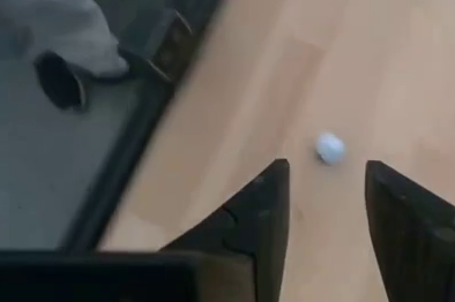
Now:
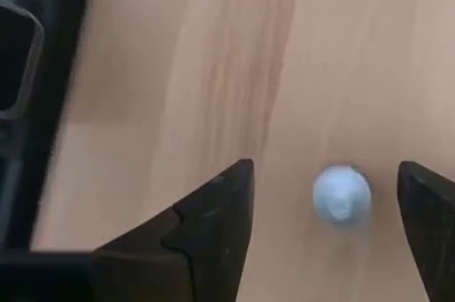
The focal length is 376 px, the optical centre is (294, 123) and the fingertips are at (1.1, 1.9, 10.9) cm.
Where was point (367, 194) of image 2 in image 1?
[343, 152]
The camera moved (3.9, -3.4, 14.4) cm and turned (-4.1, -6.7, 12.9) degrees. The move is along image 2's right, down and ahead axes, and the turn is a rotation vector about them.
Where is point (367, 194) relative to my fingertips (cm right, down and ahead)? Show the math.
Match in image 1: (343, 152)
Lens distortion: small
Corrected for the turn = (343, 152) rotated by (4.1, 6.7, -12.9) degrees = (390, 109)
Shift in y = 109 − 194 = -85 px
Pixels from centre = 109 − 123 = -14 px
Depth = (focal length × move down − pixels from centre × move ahead) ÷ shift = (376 × (-3.4) − (-14) × 14.4) ÷ (-85) = (-1278.4 − (-201.6)) ÷ (-85) = -1076.8 ÷ (-85) = 12.7 cm
Right of the camera = (x − centre x) × depth ÷ focal length = (367 − 294) × 12.7 ÷ 376 = 2.5 cm
Down from the camera = (y − centre y) × depth ÷ focal length = (194 − 123) × 12.7 ÷ 376 = 2.4 cm
From the fingertips = (right, down, depth) − fingertips = (2.5, 2.4, 12.7) − (1.1, 1.9, 10.9) = (1.4, 0.5, 1.8) cm
Would closing now pinch that exact spot? maybe
